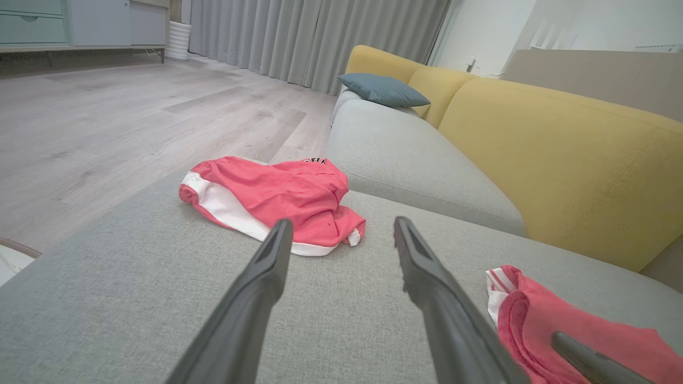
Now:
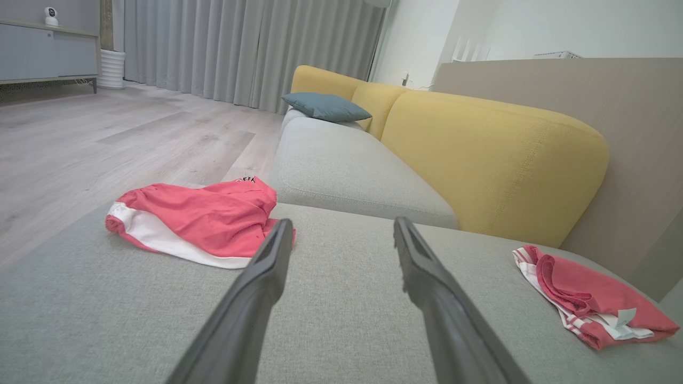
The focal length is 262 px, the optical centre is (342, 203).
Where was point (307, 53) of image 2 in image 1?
[365, 32]
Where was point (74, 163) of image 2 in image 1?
[142, 128]
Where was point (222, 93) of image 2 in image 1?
[277, 70]
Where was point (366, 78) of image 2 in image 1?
[425, 61]
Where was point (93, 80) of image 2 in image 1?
[161, 50]
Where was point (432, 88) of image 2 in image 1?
[503, 77]
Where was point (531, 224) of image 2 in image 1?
[614, 242]
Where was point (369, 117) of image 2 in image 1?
[427, 104]
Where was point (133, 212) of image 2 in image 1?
[207, 184]
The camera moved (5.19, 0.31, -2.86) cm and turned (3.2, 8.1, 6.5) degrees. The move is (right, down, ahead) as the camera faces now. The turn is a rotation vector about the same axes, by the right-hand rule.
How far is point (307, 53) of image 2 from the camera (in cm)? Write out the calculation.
In image 1: (365, 32)
Lens distortion: small
Without the rotation = (365, 32) rotated by (-3.2, -8.1, -6.5) degrees = (310, 52)
Parallax in x = 310 - 307 = 3 px, too small to triangulate
Estimated depth ~ 335.3 cm
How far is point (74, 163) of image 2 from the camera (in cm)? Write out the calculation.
In image 1: (142, 128)
Lens distortion: too large to triangulate
Estimated depth ~ 112.3 cm
